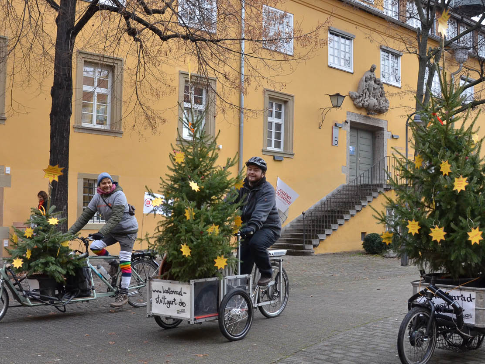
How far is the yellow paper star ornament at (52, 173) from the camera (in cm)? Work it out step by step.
Opposite edges: (43, 170), (63, 170)
Real size ≈ 27.2 cm
Apparent size = 63 - 43 = 20 px
Focal length ≈ 600 px
Distance = focal length × real size / apparent size = 600 × 27.2 / 20 = 816.0 cm
